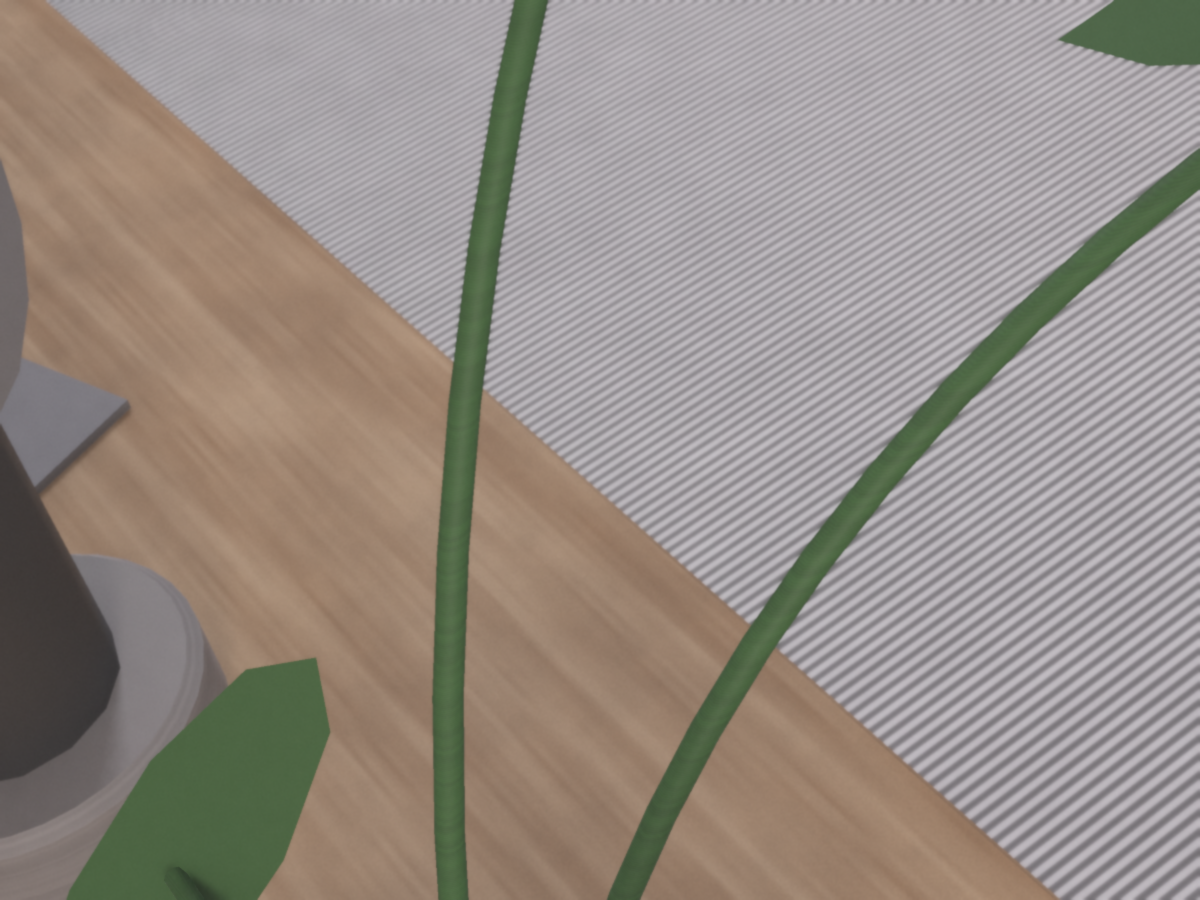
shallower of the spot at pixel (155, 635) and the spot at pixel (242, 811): The spot at pixel (242, 811).
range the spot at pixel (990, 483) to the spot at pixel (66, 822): 1263 mm.
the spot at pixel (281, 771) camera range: 361 mm.
